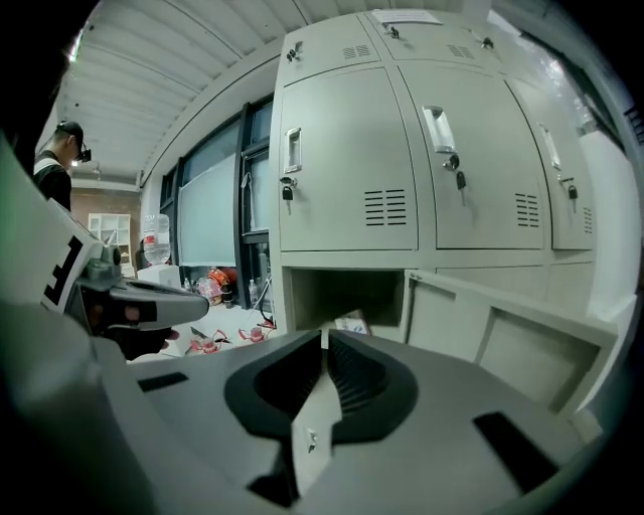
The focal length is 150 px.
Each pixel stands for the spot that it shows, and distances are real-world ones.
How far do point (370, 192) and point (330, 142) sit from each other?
0.131 m

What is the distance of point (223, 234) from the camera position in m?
1.443

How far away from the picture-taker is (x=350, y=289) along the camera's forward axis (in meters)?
0.678

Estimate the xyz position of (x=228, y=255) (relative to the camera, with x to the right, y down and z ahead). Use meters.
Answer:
(-0.969, 0.008, 1.447)

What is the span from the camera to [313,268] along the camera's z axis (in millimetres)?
294

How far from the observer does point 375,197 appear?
0.238m

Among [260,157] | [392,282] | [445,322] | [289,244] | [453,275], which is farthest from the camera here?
[260,157]

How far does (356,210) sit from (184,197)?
9.219 feet

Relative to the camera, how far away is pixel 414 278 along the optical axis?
210 mm

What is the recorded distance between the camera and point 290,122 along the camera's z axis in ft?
0.912

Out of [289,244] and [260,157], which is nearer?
[289,244]

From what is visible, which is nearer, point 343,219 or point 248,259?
point 343,219

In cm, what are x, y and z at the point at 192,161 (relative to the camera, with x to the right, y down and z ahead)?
(-204.6, -149.1, 174.6)

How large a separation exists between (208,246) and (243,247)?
0.710 metres

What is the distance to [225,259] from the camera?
1472 millimetres

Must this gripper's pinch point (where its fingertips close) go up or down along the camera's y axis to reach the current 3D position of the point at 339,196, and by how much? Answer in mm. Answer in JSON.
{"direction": "up", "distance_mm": 158}

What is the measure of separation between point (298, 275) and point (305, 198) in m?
0.191

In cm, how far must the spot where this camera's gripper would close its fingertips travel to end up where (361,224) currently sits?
19.4

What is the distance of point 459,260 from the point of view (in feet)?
0.651

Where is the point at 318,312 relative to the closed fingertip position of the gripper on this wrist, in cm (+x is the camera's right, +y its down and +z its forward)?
(-0.5, 16.0, 44.0)

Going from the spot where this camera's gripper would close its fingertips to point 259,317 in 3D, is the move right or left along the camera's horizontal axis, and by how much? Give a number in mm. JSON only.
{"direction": "left", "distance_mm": 517}

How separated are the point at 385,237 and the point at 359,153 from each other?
0.520ft

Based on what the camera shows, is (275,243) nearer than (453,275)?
No

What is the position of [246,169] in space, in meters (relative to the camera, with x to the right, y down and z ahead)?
(-0.703, -0.799, 1.220)

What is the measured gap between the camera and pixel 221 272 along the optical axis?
147.4cm

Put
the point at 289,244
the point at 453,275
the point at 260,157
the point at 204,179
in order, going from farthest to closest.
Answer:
the point at 204,179 > the point at 260,157 > the point at 289,244 > the point at 453,275

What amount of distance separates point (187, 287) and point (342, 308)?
210.7 centimetres
